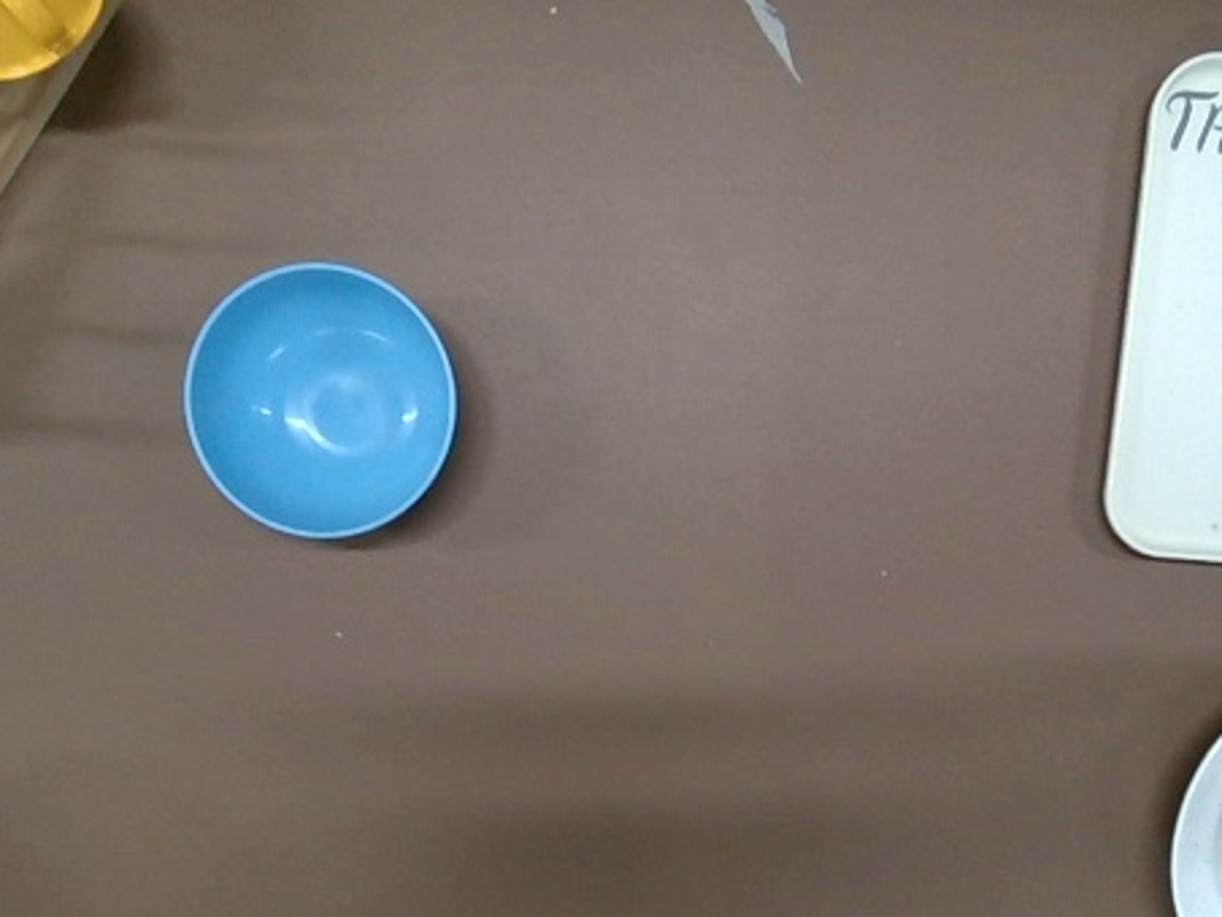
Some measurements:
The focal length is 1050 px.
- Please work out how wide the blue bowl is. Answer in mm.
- Edge to edge, the blue bowl spans 135mm.
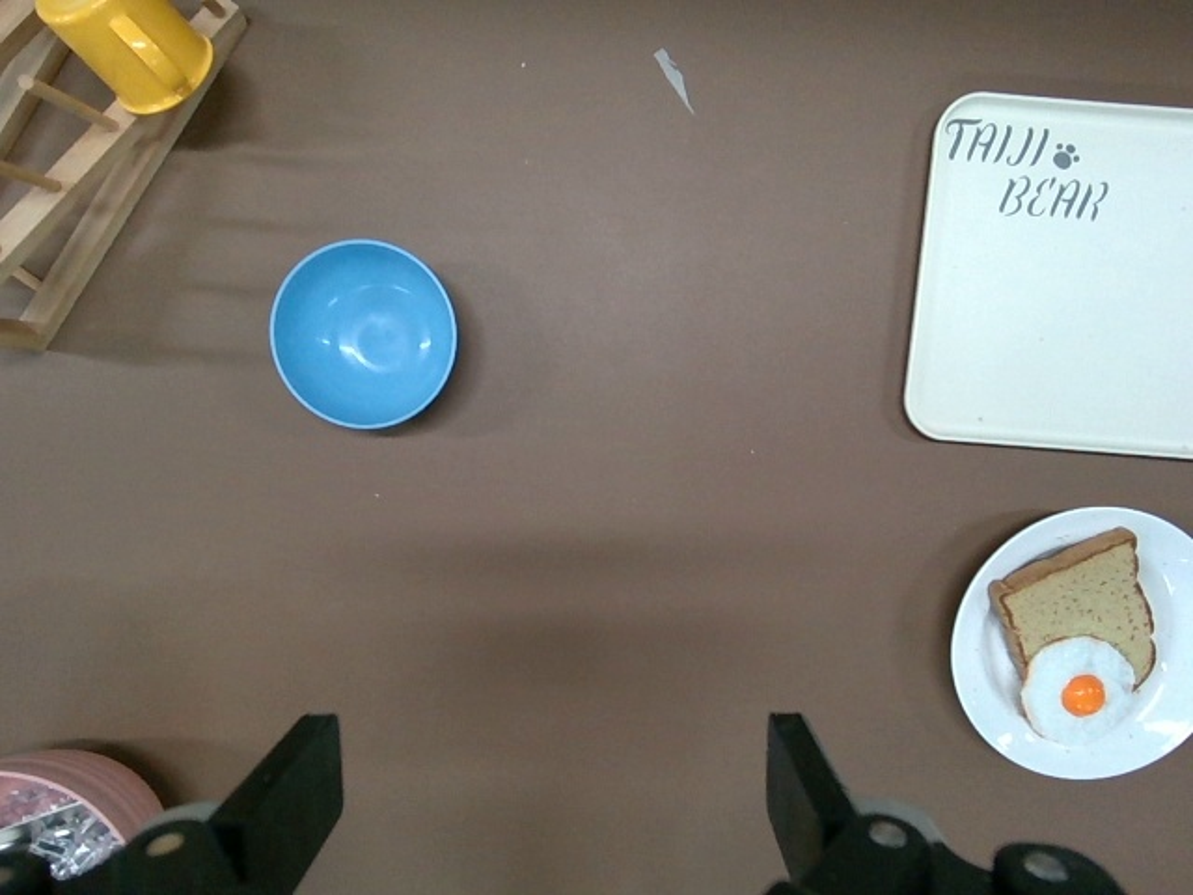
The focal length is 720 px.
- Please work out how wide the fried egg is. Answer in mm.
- Edge to edge, the fried egg spans 86mm.
